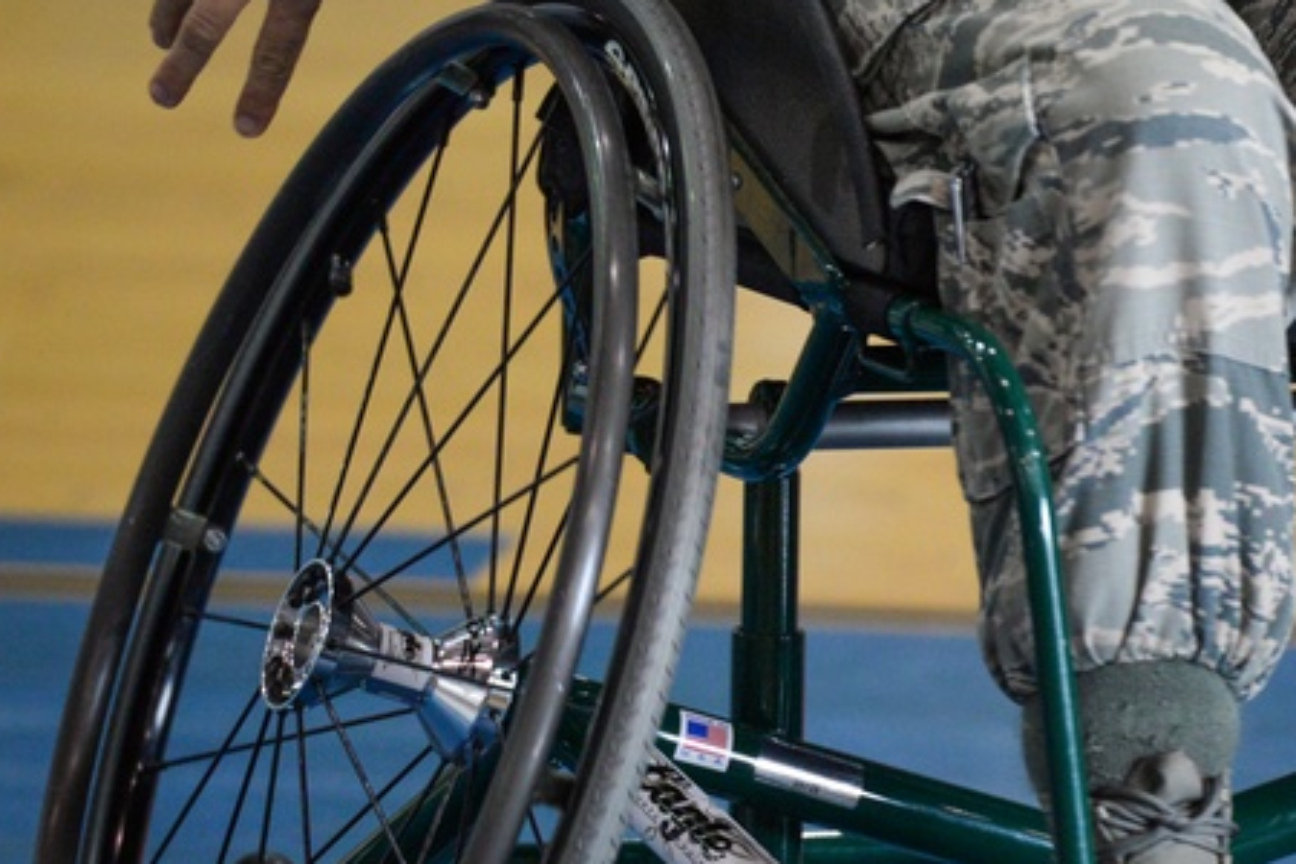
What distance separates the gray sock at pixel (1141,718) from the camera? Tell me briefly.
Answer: 7.2 feet or so.
